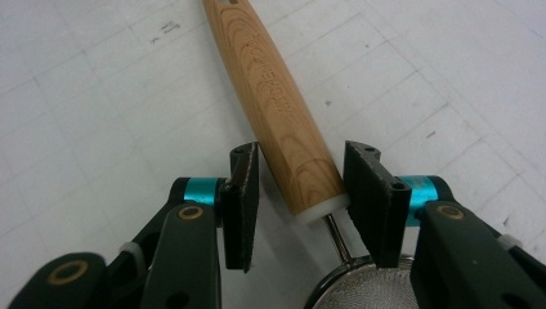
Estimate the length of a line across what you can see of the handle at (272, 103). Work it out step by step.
Real size ≈ 2.1 cm
Opposite edges: (247, 116), (298, 92)
Apparent size = √((298 - 247)² + (116 - 92)²) = 56 px
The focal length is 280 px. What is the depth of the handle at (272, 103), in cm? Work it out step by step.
Depth = focal length × real size / apparent size = 280 × 2.1 / 56 = 10.5 cm
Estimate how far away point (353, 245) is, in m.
0.105
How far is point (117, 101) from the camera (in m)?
0.123
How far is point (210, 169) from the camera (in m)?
0.114
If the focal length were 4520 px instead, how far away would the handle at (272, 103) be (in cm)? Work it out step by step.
Depth = focal length × real size / apparent size = 4520 × 2.1 / 56 = 169.5 cm
